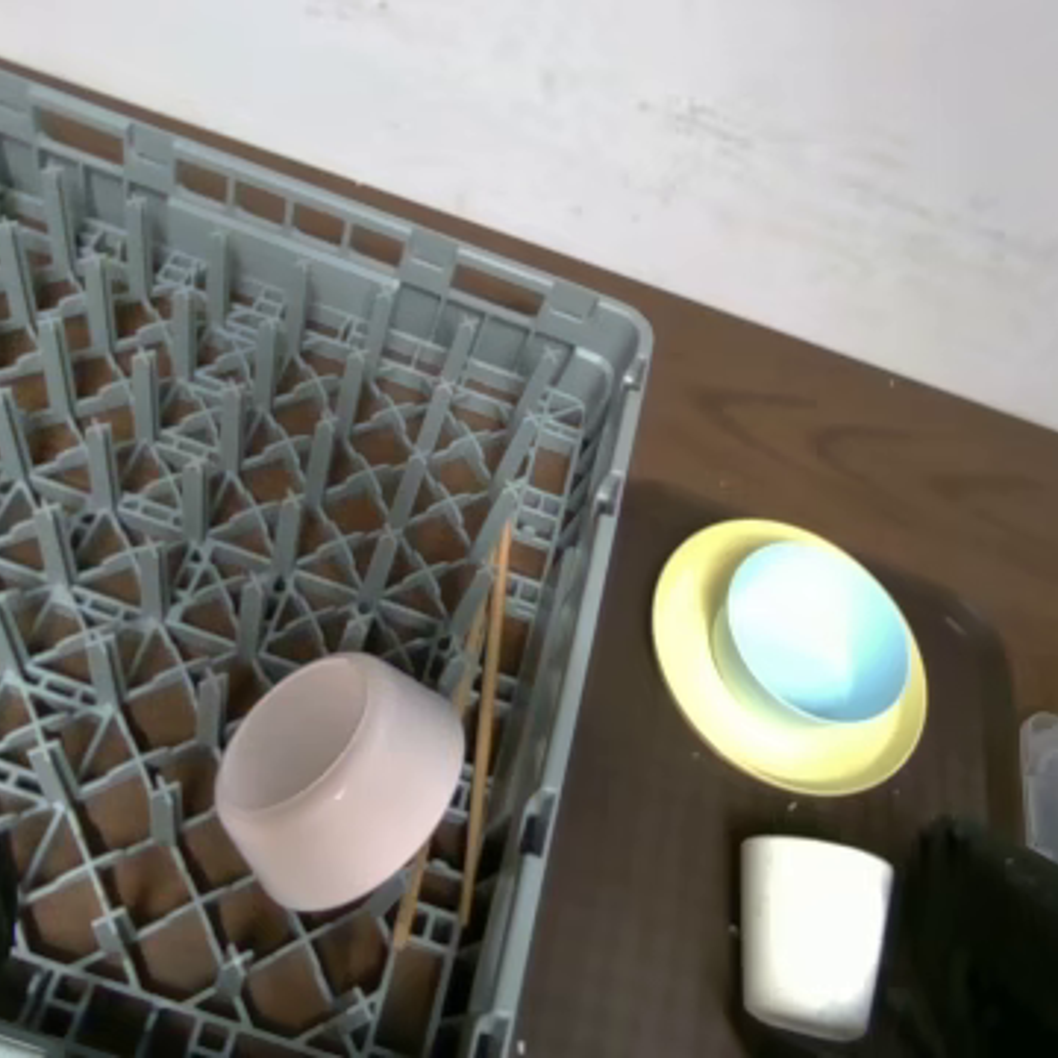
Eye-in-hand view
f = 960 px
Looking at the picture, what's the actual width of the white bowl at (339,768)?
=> 10.7 centimeters
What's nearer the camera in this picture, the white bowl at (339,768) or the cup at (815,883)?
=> The white bowl
